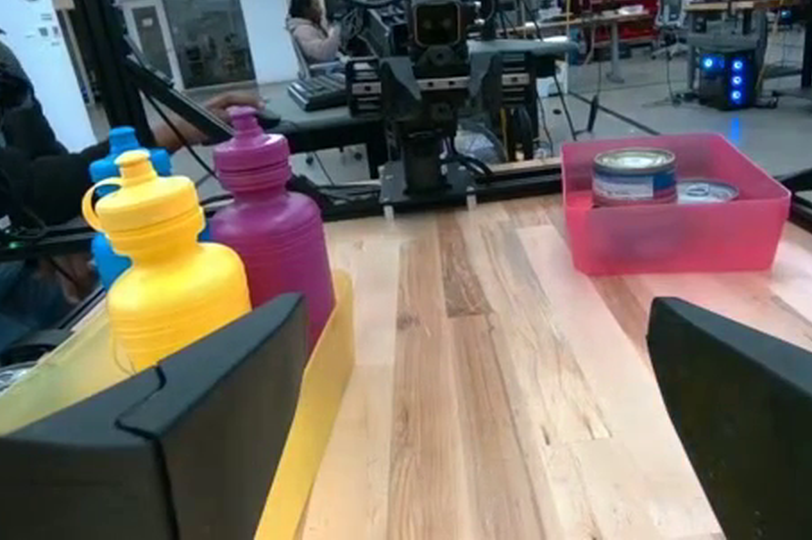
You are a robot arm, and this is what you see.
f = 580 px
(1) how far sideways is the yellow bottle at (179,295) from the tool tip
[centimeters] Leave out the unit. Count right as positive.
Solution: -12.8
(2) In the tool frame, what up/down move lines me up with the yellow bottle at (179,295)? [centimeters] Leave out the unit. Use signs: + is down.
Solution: 7.6
